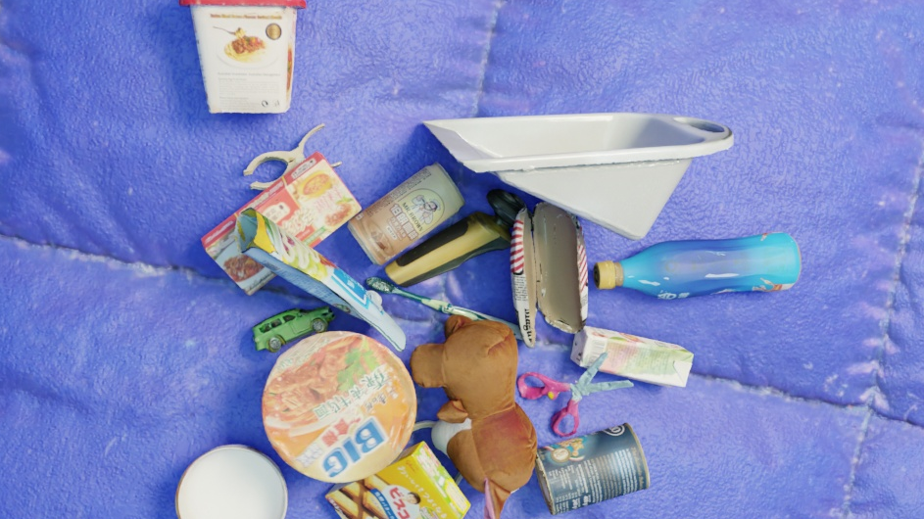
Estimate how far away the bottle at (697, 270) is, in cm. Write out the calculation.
Edges: (593, 276), (801, 259)
True size across the view: about 22.6 cm
Size in the image = sqrt((801 - 593)^2 + (276 - 259)^2) = 209 px
Focal length: about 900 px
Depth = focal length * true size / size in the image = 900 * 22.6 / 209 = 97.3 cm
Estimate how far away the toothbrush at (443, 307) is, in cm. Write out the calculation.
Edges: (365, 280), (520, 332)
True size across the view: about 17.8 cm
Size in the image = sqrt((520 - 365)^2 + (332 - 280)^2) = 163 px
Depth = focal length * true size / size in the image = 900 * 17.8 / 163 = 98.3 cm
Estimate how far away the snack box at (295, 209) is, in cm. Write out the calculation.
Edges: (221, 269), (340, 177)
True size across the view: about 15.5 cm
Size in the image = sqrt((340 - 221)^2 + (269 - 177)^2) = 150 px
Depth = focal length * true size / size in the image = 900 * 15.5 / 150 = 93.0 cm
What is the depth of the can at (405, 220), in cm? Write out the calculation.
Edges: (360, 247), (453, 182)
True size across the view: about 11.9 cm
Size in the image = sqrt((453 - 360)^2 + (247 - 182)^2) = 113 px
Depth = focal length * true size / size in the image = 900 * 11.9 / 113 = 94.8 cm
